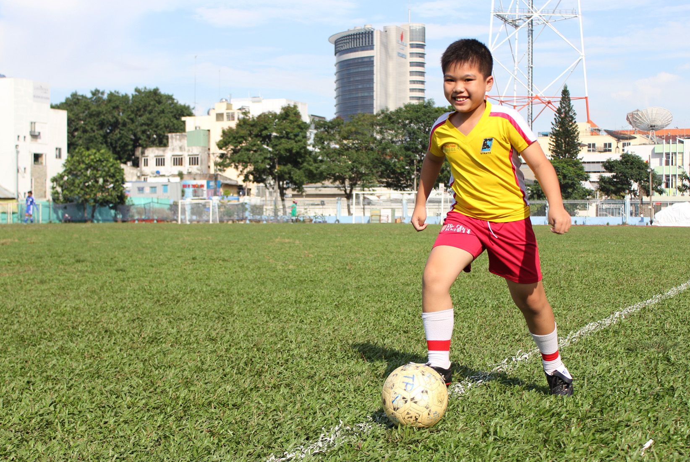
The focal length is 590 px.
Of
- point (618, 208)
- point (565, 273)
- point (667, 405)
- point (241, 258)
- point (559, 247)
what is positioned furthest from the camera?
point (618, 208)

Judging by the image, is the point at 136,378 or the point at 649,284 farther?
the point at 649,284

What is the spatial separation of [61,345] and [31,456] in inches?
81.3

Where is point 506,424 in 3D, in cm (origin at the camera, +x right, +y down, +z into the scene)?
(71, 85, 259)

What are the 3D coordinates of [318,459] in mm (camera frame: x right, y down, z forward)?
(-101, 884, 2300)

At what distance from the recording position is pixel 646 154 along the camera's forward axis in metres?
75.0

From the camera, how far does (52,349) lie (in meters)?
4.17

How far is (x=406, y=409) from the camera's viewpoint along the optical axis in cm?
256

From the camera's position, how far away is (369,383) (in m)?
3.22

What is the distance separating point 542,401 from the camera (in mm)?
2858

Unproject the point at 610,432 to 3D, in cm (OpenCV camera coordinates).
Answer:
(113, 86, 251)

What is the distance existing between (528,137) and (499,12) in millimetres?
44457

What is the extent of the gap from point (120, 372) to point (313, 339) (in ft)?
4.46

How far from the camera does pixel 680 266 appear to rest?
29.7 feet

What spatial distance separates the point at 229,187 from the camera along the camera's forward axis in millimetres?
68585

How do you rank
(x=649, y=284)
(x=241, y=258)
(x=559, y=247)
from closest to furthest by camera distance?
(x=649, y=284) < (x=241, y=258) < (x=559, y=247)

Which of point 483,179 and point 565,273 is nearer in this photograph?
point 483,179

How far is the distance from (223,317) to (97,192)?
129 feet

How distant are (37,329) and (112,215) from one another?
40.7m

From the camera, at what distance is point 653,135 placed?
78.7 metres

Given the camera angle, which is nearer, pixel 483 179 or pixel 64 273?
pixel 483 179

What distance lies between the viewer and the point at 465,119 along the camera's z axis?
10.3ft

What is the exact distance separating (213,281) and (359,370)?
15.6ft
